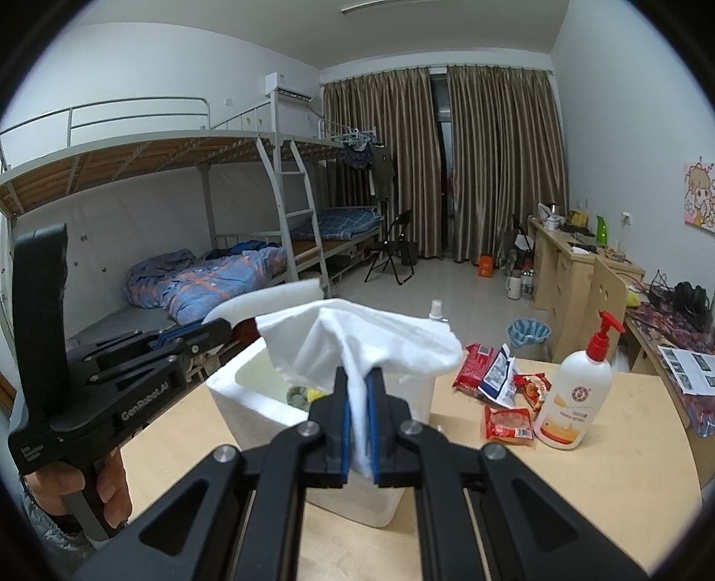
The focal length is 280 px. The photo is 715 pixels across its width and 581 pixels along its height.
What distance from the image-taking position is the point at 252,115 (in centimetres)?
237.3

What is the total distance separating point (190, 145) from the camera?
126.8cm

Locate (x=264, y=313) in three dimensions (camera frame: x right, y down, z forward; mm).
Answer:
(-71, 7, 201)

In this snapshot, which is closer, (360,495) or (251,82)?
(360,495)

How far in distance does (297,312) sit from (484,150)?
353.6 cm

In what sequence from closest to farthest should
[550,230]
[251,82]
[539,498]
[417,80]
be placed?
[539,498]
[550,230]
[251,82]
[417,80]

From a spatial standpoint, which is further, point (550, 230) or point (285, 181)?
point (285, 181)

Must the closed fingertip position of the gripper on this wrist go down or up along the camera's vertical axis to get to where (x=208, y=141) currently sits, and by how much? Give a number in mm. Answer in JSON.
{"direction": "up", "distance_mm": 1055}

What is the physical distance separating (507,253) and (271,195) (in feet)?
9.206

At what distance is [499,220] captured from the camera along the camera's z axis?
116.54 inches

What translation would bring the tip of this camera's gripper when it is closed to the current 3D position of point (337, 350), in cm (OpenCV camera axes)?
(-1.1, -1.4, 0.1)

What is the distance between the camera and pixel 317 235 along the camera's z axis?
204.8 cm

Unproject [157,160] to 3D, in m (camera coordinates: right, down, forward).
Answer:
(-1.409, -1.011, 1.340)

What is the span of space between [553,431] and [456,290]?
8.255ft

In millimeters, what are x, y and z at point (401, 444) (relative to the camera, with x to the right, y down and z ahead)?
(13, 42, 73)

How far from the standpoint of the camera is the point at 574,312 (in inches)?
48.31

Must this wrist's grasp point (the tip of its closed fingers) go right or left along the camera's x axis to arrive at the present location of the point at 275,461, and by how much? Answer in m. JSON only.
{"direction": "left", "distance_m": 0.023}

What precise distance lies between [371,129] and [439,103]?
101.8 centimetres

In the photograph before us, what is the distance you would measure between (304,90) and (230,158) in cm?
193.9

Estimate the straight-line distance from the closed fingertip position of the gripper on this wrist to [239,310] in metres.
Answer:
0.118

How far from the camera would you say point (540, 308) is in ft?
6.942

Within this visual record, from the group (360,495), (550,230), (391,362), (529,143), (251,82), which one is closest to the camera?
(391,362)

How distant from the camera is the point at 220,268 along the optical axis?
1433 mm

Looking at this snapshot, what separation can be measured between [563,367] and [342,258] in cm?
303.1

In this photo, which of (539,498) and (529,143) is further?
(529,143)

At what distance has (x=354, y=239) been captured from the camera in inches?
118.81

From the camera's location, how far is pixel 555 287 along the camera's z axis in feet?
4.934
